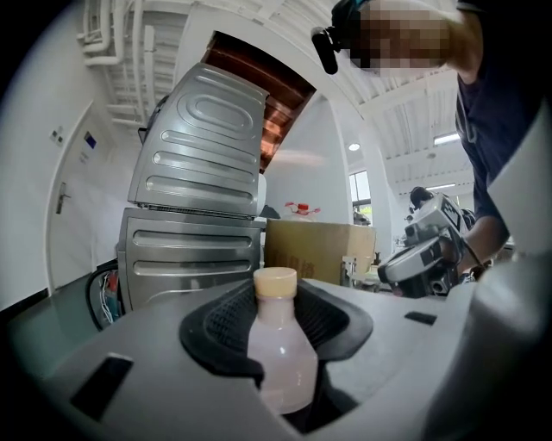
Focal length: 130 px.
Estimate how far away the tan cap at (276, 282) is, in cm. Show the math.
Real size ≈ 3.0 cm
Opposite edges: (254, 282), (296, 282)
Apparent size = 296 - 254 = 42 px
Distance = focal length · real size / apparent size = 130 · 3.0 / 42 = 9.3 cm
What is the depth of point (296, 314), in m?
0.089
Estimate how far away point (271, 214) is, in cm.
135.3
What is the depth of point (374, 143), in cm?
144.2
